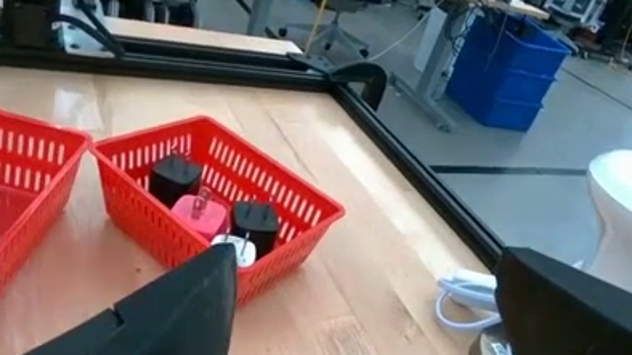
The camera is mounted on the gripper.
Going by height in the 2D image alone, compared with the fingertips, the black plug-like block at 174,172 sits higher.
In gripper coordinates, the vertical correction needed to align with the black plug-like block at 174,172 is 7.6 centimetres down.
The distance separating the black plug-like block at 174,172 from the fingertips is 29.5 centimetres.
